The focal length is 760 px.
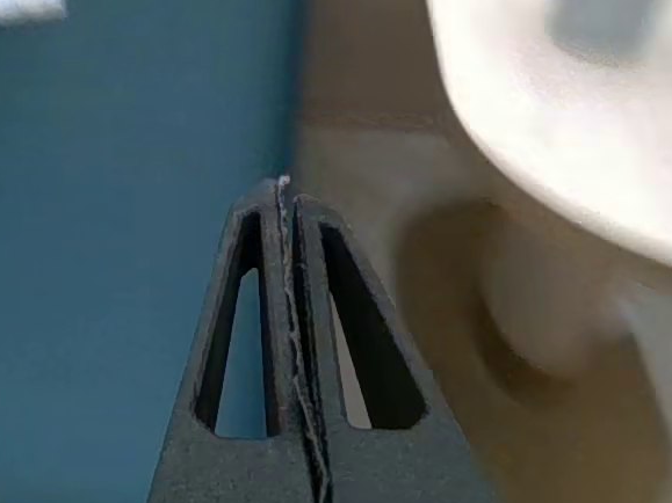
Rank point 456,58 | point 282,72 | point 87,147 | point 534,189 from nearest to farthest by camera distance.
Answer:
point 534,189
point 456,58
point 87,147
point 282,72

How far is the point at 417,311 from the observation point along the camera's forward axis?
4.321ft

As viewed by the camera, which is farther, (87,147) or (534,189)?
(87,147)

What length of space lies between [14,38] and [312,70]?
0.766 meters

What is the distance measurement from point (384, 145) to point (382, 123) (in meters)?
0.086

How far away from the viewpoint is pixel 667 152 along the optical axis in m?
0.427

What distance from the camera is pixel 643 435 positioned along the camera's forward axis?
119.3 centimetres

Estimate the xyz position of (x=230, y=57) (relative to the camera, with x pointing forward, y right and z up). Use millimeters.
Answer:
(982, -142, 255)

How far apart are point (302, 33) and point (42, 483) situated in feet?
2.644

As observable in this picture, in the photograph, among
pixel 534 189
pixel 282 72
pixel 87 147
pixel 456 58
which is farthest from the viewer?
pixel 282 72

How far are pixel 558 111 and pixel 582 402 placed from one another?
0.872m

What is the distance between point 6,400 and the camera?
559 millimetres

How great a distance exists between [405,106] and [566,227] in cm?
134.6

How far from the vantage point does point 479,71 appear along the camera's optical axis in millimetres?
468

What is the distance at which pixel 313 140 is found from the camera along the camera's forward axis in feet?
5.434

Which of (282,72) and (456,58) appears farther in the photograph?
(282,72)

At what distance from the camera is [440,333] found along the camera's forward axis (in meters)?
1.289

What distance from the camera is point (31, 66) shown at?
92.8 centimetres

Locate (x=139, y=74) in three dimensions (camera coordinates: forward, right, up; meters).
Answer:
(0.935, -0.252, 0.226)

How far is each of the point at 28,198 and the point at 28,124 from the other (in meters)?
0.141

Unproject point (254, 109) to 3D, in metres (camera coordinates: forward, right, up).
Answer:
(0.900, -0.101, 0.169)

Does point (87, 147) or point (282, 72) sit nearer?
point (87, 147)

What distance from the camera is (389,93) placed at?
167.3cm
